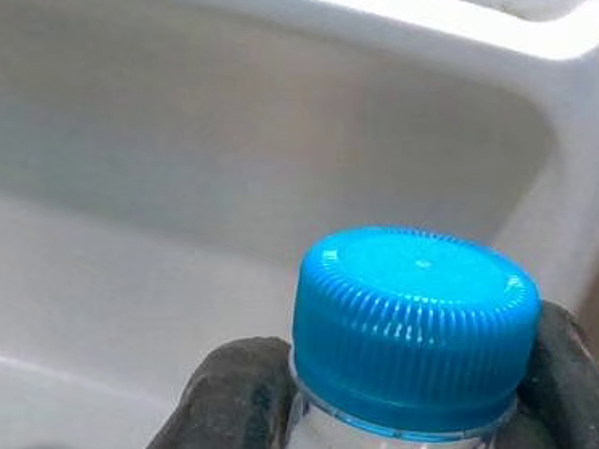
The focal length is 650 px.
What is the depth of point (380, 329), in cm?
6.8
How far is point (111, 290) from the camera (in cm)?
25.8
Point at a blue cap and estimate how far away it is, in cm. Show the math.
Location: (413, 322)
Edges: (294, 308), (528, 353)
Span in the image = √((528 - 294)² + (353 - 308)²) = 238 px
Actual span ≈ 2.7 cm
Depth = focal length · actual span / span in the image = 650 · 2.7 / 238 = 7.4 cm
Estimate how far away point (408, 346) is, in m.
0.07
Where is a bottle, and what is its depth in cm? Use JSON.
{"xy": [430, 356], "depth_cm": 6.8}
